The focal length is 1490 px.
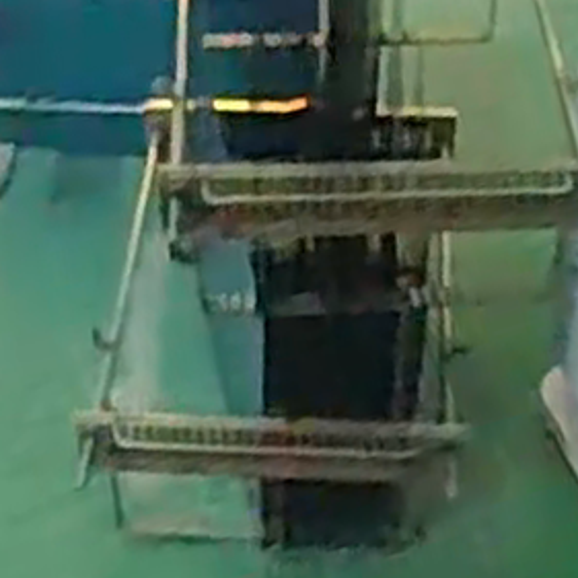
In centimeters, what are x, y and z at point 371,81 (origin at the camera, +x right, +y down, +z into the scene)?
(10.0, -25.4, 181.4)

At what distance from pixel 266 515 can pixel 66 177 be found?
0.66 metres

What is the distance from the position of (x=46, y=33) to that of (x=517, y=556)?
101.4 centimetres

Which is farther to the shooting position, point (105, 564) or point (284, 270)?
point (105, 564)

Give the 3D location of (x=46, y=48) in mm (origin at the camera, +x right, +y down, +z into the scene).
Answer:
(-347, -345, 2147)

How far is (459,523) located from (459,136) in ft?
1.72

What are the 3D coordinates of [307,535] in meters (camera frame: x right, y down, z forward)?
(0.022, 0.282, 1.746)

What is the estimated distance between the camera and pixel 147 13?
2.08 metres

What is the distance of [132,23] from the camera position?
82.49 inches

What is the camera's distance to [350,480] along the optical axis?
172.7cm

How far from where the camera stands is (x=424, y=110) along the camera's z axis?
73.53 inches

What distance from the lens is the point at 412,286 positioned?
1.57 metres

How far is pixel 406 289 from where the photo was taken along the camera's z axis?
155.9cm

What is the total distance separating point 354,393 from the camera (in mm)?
1591

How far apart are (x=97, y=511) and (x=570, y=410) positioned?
575 mm

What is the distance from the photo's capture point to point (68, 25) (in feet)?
6.98

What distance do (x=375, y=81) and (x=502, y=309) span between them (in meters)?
0.33

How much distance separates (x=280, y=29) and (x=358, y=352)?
437 mm

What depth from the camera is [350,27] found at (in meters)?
1.79
